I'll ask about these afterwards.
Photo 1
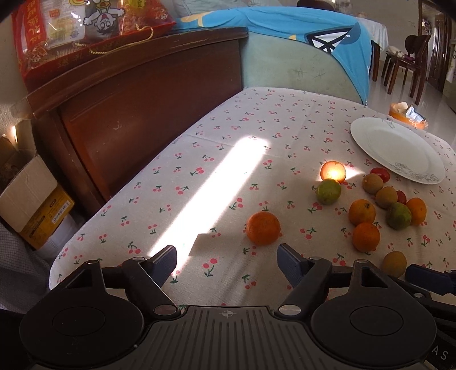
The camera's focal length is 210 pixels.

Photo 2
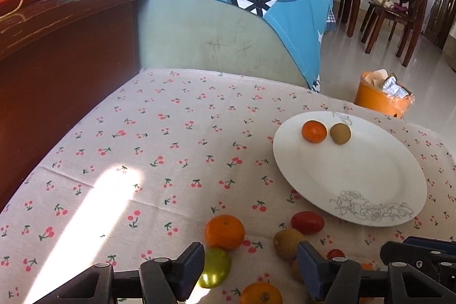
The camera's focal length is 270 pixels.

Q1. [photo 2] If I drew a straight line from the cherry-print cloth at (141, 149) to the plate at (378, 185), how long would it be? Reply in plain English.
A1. A straight line from the cherry-print cloth at (141, 149) to the plate at (378, 185) would be 285 millimetres long.

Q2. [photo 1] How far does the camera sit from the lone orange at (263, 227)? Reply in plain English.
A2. The lone orange at (263, 227) sits 186 millimetres from the camera.

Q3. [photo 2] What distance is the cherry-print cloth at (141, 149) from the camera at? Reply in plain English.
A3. The camera is separated from the cherry-print cloth at (141, 149) by 300 millimetres.

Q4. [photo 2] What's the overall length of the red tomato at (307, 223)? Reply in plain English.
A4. The longest visible dimension of the red tomato at (307, 223) is 32 millimetres.

